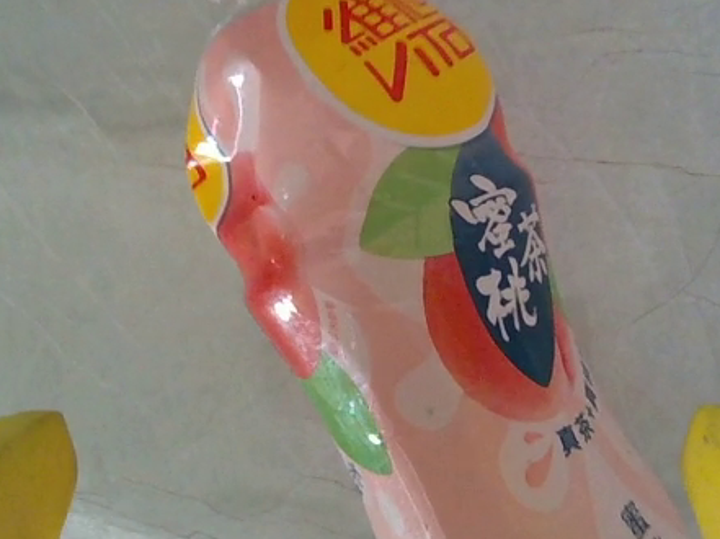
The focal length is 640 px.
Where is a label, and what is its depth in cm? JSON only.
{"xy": [394, 61], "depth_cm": 11.7}
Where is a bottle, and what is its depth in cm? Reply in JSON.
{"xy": [361, 182], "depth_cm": 11.3}
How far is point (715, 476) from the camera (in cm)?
8.6
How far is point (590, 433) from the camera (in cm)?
12.4
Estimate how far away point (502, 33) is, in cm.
17.7
